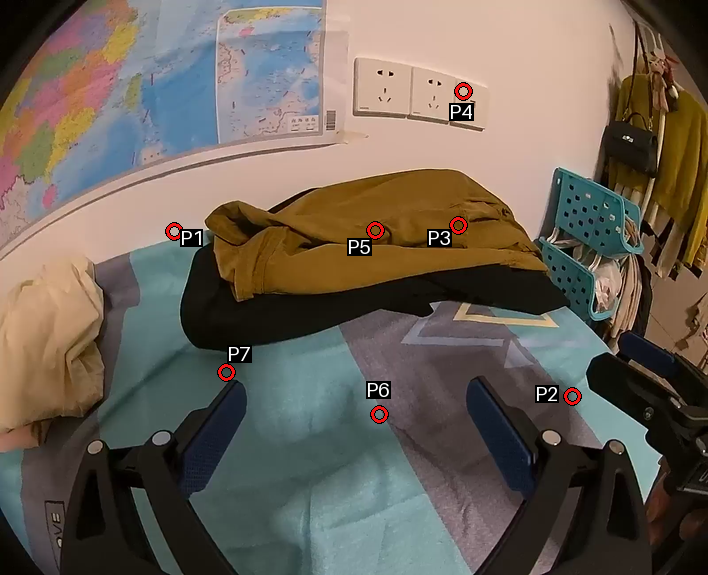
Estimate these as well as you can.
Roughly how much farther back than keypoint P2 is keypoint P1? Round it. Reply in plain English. The front-to-back separation from keypoint P2 back to keypoint P1 is 0.10 metres.
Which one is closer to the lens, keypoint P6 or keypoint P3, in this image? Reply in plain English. In the depth comparison of keypoint P6 and keypoint P3, the closer one is keypoint P6.
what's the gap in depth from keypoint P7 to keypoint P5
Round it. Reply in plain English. Keypoint P5 is more remote from the camera than keypoint P7 by 0.07 metres.
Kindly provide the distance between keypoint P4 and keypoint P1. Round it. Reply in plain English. The Euclidean distance from keypoint P4 to keypoint P1 measures 0.47 metres.
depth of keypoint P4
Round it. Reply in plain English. Looking through the camera, keypoint P4 is about 0.31 metres away.
